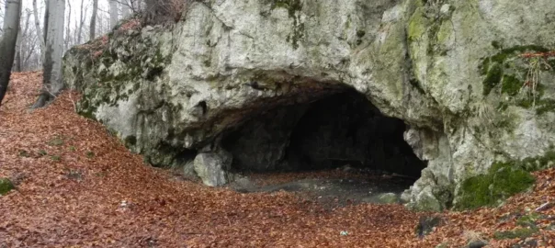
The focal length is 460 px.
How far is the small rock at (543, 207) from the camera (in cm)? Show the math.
Endpoints: (535, 211), (553, 202)
True size ≈ 26.6 cm
Size in the image = √((553 - 535)² + (211 - 202)²) = 20 px
Distance from the camera = focal length · true size / size in the image = 460 · 26.6 / 20 = 611.8 cm
